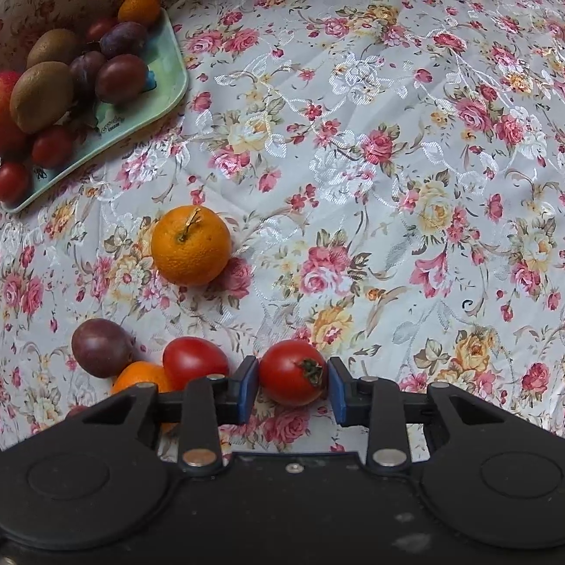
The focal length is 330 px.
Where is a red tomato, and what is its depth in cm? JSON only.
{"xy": [291, 372], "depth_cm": 12.7}
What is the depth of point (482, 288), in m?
0.171
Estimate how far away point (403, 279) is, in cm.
17.3
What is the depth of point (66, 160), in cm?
18.0
